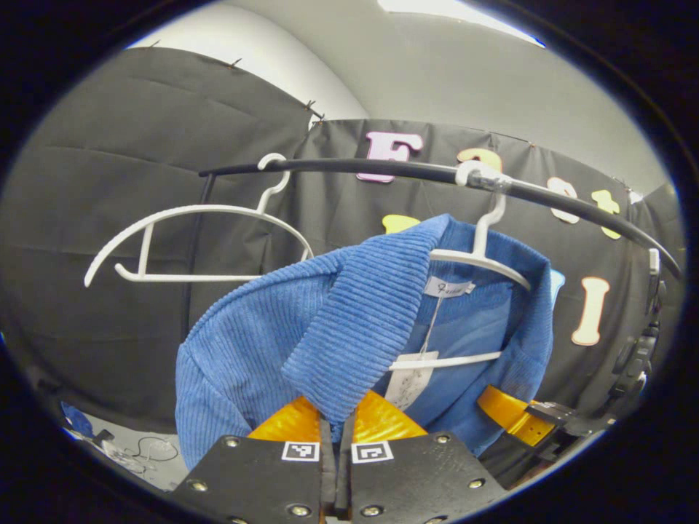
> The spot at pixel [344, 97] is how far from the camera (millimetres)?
Around 1840 mm
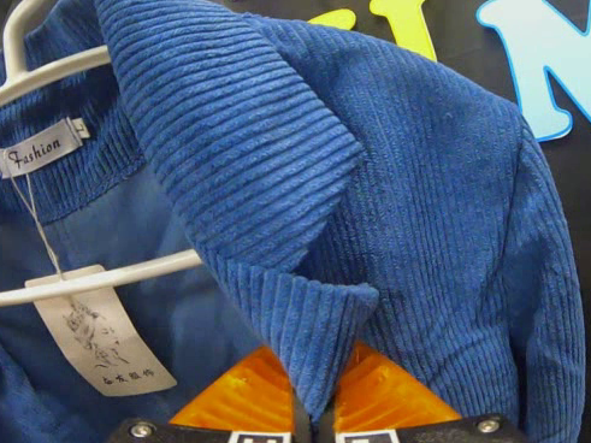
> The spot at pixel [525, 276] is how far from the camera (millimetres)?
Around 144 mm
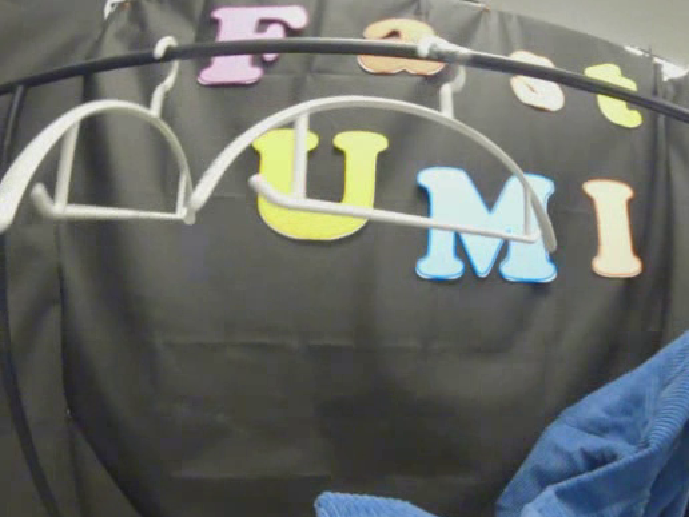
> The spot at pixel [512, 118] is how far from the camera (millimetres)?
Around 1063 mm
